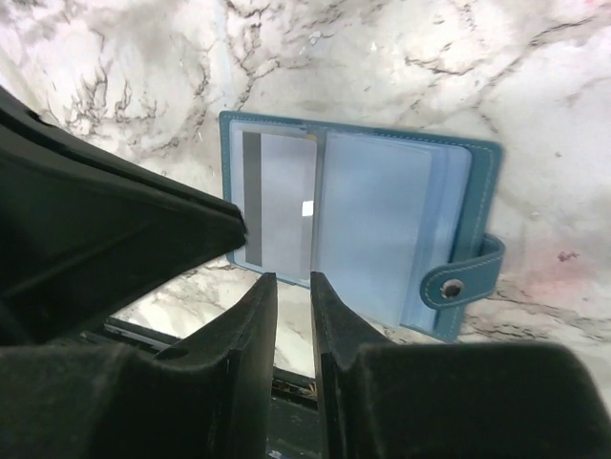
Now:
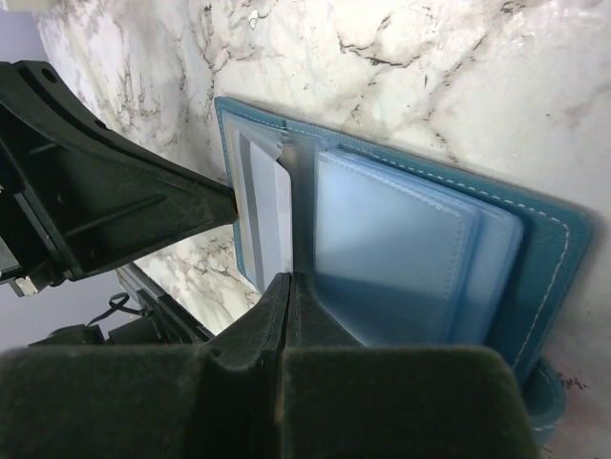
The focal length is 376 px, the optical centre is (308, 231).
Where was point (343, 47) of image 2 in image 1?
[408, 61]
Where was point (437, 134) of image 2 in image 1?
[483, 116]
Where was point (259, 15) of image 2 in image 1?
[322, 35]
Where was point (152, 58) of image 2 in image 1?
[154, 66]
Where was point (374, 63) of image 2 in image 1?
[436, 72]
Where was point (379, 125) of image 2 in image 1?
[436, 113]
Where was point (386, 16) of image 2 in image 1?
[448, 43]
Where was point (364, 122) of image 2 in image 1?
[422, 112]
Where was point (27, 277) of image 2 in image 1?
moved
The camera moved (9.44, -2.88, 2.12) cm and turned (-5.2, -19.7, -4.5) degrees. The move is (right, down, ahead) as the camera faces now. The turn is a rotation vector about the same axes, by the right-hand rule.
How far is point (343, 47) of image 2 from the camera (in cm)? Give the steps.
Same point in image 1: (408, 61)
Lens distortion: small
With the camera's turn undone = (408, 61) rotated by (5.2, 19.7, 4.5) degrees = (597, -3)
Disparity in x = 597 - 343 = 254 px
Pixels from centre = 597 - 308 = 289 px
Depth = (focal length · move right - pixels from centre · move ahead) / disparity = (376 · 9.44 - 289 · 2.12) / 254 = (3549.44 - 612.68) / 254 = 2936.76 / 254 = 11.6 cm
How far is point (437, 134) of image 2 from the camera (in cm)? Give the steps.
Same point in image 1: (483, 116)
Lens distortion: small
With the camera's turn undone = (483, 116) rotated by (5.2, 19.7, 4.5) degrees = (706, 63)
Disparity in x = 706 - 437 = 269 px
Pixels from centre = 706 - 308 = 398 px
Depth = (focal length · move right - pixels from centre · move ahead) / disparity = (376 · 9.44 - 398 · 2.12) / 269 = (3549.44 - 843.76) / 269 = 2705.68 / 269 = 10.1 cm
